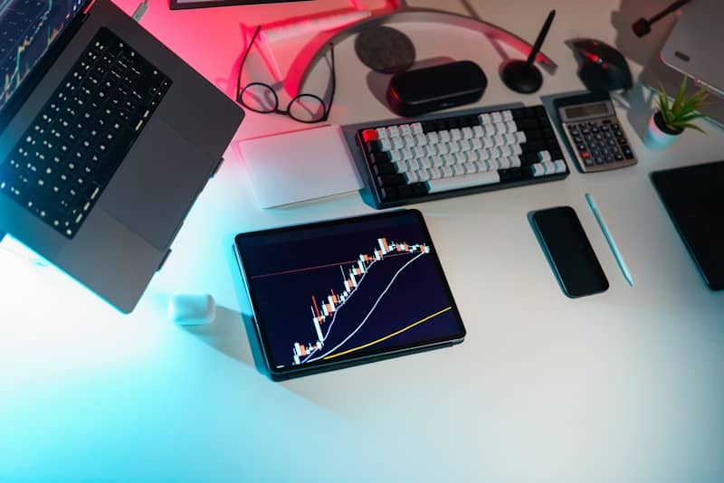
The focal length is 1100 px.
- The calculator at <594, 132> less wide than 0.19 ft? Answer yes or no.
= No.
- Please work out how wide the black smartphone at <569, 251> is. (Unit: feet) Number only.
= 0.2
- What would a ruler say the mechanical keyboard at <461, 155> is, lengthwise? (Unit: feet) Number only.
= 0.9
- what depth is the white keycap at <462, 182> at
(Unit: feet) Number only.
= 5.3
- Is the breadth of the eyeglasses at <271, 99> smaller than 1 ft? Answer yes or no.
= Yes.
